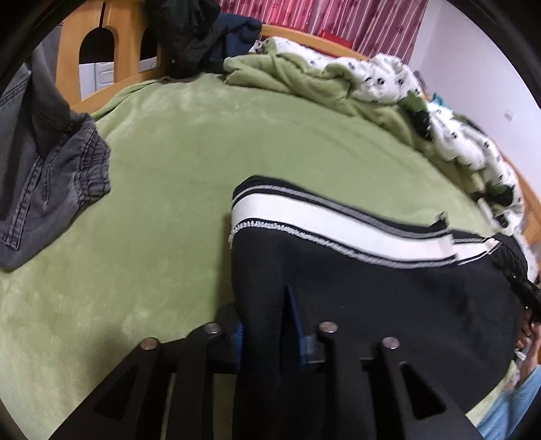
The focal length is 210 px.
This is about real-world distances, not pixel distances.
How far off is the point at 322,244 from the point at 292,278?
1.51 inches

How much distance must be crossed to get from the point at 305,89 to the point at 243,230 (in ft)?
1.974

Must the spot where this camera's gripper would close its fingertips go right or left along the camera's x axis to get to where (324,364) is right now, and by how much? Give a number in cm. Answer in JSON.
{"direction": "right", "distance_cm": 2.1}

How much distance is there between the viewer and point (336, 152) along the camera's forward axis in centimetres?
34.4

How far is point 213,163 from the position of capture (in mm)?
243

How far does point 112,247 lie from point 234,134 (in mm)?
249

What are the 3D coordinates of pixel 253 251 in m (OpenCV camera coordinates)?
(-0.008, 0.011, 0.131)

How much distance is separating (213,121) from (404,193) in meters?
0.376

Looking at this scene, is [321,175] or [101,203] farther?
[321,175]

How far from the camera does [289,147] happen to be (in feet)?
1.023

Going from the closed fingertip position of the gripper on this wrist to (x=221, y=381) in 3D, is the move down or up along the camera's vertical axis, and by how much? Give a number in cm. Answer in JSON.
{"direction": "down", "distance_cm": 6.0}

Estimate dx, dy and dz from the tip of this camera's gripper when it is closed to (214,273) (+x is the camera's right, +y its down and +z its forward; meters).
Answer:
(-0.041, -0.004, 0.027)

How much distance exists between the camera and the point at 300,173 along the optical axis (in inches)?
10.65

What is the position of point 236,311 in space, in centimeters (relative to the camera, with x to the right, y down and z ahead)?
(-1.6, 4.0, 10.3)

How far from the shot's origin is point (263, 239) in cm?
13.9

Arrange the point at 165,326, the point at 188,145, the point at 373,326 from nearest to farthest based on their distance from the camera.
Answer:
1. the point at 165,326
2. the point at 373,326
3. the point at 188,145

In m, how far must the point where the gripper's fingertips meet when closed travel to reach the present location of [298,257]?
0.034

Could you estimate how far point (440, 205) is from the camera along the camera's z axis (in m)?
0.360

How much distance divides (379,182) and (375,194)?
5.3 centimetres

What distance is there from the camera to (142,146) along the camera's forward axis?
0.240 metres

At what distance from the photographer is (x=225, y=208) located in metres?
0.202

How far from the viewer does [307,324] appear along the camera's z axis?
0.080 m

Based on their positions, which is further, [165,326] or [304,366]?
[165,326]

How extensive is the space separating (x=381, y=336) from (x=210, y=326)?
0.139 metres

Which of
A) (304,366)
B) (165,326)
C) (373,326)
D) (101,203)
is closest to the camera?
(304,366)

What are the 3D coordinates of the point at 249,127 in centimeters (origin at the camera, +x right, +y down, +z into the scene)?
(-3.1, -18.8, 33.0)

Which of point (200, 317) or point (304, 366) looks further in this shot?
point (200, 317)
